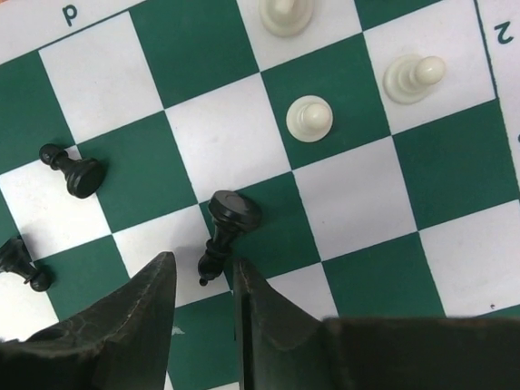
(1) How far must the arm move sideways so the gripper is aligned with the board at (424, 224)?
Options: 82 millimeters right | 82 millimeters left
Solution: 82 millimeters right
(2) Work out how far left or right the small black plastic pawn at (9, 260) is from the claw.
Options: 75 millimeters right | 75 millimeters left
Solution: 75 millimeters left
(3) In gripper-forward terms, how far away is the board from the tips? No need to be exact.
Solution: 8 millimeters
